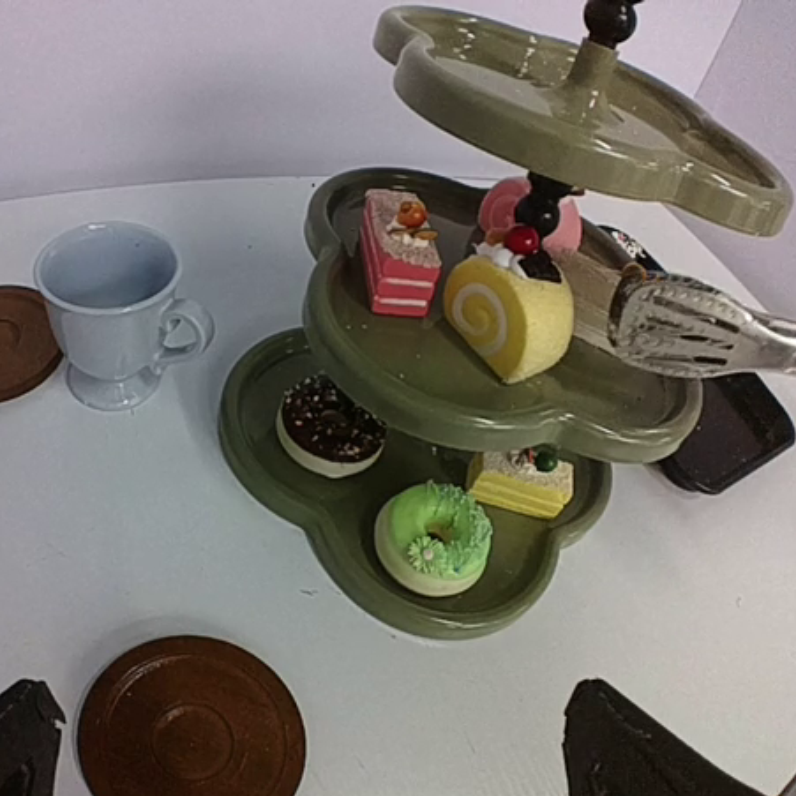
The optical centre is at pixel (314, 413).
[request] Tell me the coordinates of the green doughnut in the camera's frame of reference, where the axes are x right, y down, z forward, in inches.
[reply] (2.7, 2.6, 13.3)
